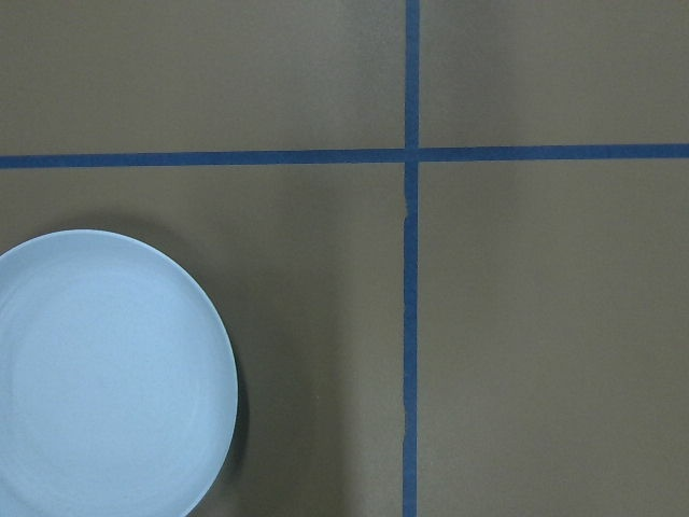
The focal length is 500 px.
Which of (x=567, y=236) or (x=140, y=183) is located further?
(x=140, y=183)

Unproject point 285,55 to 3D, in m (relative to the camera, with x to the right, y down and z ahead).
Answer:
(-0.045, -0.150, 0.371)

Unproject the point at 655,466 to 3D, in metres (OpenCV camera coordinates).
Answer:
(0.214, 0.146, 0.343)

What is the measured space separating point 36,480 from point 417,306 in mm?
315

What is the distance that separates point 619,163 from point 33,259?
1.404 ft

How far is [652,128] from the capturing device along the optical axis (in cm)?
34.7

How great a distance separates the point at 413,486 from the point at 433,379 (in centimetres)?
7.8

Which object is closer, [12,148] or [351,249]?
[351,249]

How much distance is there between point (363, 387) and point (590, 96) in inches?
10.35

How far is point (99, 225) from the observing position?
38.4 centimetres

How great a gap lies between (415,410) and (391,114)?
0.706 feet

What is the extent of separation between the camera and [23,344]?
38.0 cm

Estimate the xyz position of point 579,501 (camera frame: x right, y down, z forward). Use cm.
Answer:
(16.4, 17.1, 34.7)

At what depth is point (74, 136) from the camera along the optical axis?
38.5cm

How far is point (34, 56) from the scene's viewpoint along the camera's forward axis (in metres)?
0.39

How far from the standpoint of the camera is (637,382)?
13.60 inches

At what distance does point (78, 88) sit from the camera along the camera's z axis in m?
0.39

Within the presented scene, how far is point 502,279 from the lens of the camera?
0.35 m

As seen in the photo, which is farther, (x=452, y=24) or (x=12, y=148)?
(x=12, y=148)

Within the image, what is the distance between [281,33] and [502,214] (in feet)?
0.69

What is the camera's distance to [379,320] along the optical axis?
1.187 ft
